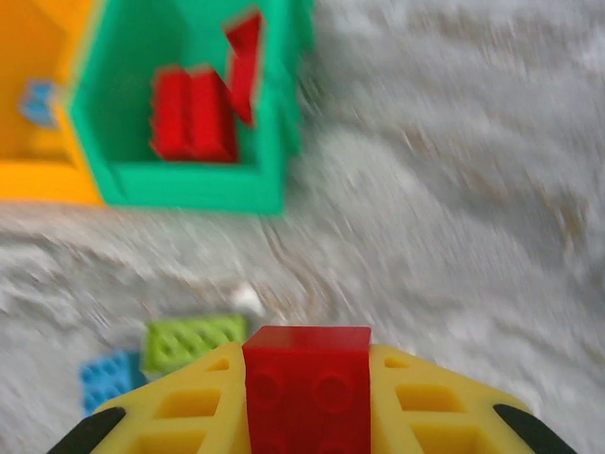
Question: i need the depth for the green bin at column 113, row 180
A) 22.6 centimetres B) 46.5 centimetres
Answer: A

Question: i need the depth for the red brick at column 308, row 388
A) 7.5 centimetres B) 0.9 centimetres C) 3.6 centimetres D) 1.8 centimetres
Answer: A

Question: i need the depth for pixel column 379, row 42
A) 18.7 centimetres B) 12.8 centimetres C) 39.8 centimetres D) 27.2 centimetres
Answer: D

Question: i need the depth for pixel column 526, row 217
A) 47.3 centimetres B) 10.0 centimetres C) 21.8 centimetres D) 102.7 centimetres
Answer: C

Question: i need the depth for pixel column 156, row 47
A) 26.6 centimetres B) 10.7 centimetres C) 16.8 centimetres
Answer: A

Question: i need the depth for pixel column 267, row 163
A) 19.9 centimetres B) 37.1 centimetres
Answer: A

Question: How far does pixel column 467, row 311 lie from the point of view of this shot?
A) 20.9 centimetres B) 10.0 centimetres C) 43.8 centimetres D) 4.8 centimetres
Answer: A

